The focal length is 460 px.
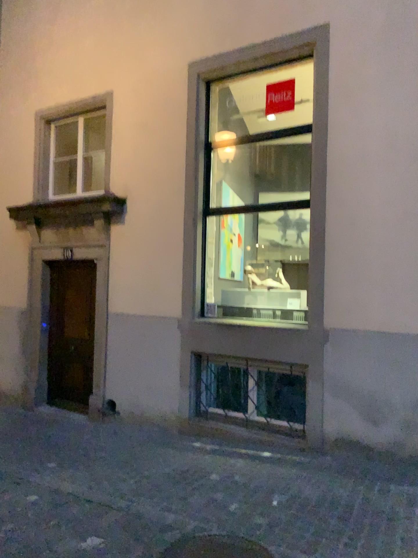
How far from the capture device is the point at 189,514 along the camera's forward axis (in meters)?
3.36

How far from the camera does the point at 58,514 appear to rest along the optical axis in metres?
3.42

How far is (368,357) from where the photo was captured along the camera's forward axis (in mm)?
4496

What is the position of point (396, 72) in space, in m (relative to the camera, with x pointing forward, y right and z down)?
(4.40, 1.79, -1.91)

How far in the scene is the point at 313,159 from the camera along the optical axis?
4.84m

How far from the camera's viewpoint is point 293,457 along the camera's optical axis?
4395 mm

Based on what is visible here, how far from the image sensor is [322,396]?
15.6ft

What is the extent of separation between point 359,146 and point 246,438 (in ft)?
10.7

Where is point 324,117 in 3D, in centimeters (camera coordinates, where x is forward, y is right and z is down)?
(476, 120, -160)

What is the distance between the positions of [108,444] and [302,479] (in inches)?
84.4

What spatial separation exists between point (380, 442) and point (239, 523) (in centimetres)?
187

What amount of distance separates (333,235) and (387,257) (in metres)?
0.59

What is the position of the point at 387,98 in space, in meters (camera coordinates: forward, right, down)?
(4.45, 1.73, -1.68)

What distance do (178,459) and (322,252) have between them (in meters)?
2.51

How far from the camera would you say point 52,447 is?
493 centimetres

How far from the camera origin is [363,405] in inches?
177

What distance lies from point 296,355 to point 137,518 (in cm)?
235

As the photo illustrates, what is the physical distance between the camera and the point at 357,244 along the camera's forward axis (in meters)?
4.60
